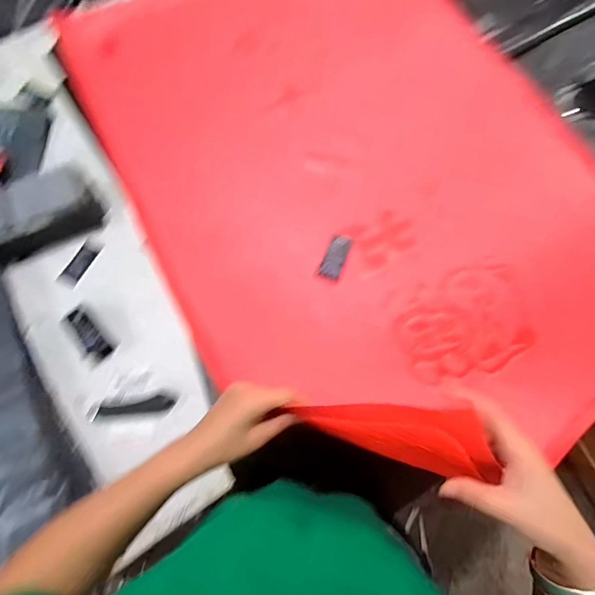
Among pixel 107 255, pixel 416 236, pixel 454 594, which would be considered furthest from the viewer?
pixel 454 594

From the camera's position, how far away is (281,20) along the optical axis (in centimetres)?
74.6

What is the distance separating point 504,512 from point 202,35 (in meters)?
0.916

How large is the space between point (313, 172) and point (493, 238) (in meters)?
0.336

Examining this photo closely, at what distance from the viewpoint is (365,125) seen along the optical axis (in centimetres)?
67.9

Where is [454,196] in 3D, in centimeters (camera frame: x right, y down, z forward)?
(27.9, -17.7, 62.2)

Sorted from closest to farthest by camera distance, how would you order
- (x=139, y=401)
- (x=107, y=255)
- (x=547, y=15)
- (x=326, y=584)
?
(x=326, y=584), (x=139, y=401), (x=107, y=255), (x=547, y=15)

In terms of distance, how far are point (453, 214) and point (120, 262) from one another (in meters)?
0.626

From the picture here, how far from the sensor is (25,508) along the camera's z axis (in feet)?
1.961

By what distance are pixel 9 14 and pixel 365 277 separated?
1.648 meters

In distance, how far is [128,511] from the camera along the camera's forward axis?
0.350 metres

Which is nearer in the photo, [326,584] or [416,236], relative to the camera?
[326,584]

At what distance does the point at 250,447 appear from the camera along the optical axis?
36.7 cm

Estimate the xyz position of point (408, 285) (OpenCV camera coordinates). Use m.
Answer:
(0.180, -0.019, 0.572)

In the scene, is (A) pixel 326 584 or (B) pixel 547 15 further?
(B) pixel 547 15

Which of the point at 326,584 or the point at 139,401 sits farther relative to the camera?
the point at 139,401

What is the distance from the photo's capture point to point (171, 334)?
27.78 inches

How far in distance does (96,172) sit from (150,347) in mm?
447

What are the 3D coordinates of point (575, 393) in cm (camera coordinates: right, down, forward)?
(45.2, 15.5, 55.1)

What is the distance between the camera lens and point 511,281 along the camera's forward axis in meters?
0.562

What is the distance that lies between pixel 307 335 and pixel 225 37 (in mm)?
627

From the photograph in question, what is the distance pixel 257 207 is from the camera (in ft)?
2.104

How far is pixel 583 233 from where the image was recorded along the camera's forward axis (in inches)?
22.09
